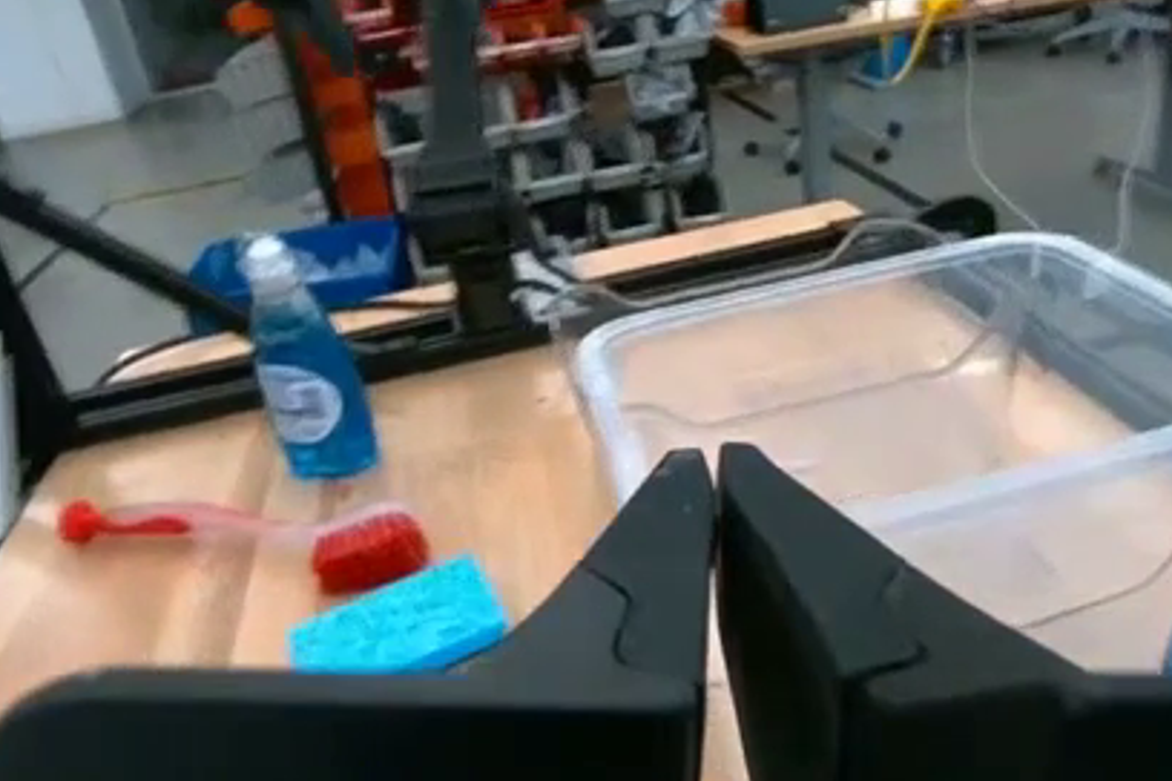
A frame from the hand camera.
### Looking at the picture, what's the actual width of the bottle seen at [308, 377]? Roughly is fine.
approximately 6 centimetres

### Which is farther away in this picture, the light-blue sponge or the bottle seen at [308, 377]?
the bottle

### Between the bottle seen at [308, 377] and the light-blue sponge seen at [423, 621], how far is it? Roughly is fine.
approximately 21 centimetres

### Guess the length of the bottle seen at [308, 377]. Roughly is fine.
approximately 17 centimetres

